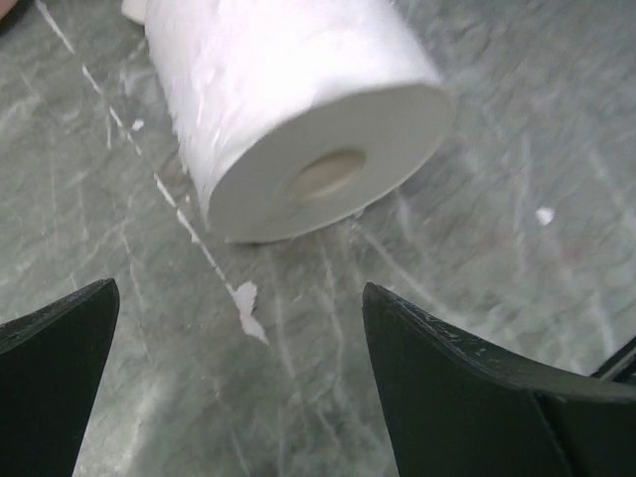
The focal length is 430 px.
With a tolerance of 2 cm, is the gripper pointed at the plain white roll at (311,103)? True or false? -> false
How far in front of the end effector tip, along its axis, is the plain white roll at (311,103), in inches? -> 1.6 in
